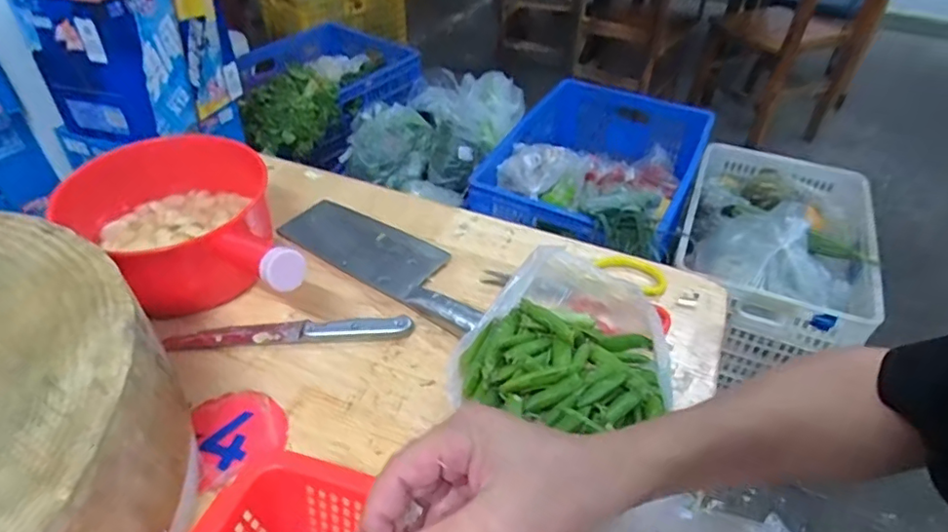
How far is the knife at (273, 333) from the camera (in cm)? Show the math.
Opposite edges: (163, 339), (414, 326)
Real span parallel to the image plane: about 24.9 cm
Apparent span = sqrt((414 - 163)^2 + (339 - 326)^2) = 251 px
Focal length: about 570 px
Distance = focal length * real span / apparent span = 570 * 24.9 / 251 = 56.5 cm
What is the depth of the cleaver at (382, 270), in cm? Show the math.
Opposite edges: (300, 213), (482, 315)
Real span parallel to the image plane: about 23.8 cm
Apparent span = sqrt((482 - 300)^2 + (315 - 213)^2) = 209 px
Distance = focal length * real span / apparent span = 570 * 23.8 / 209 = 64.9 cm
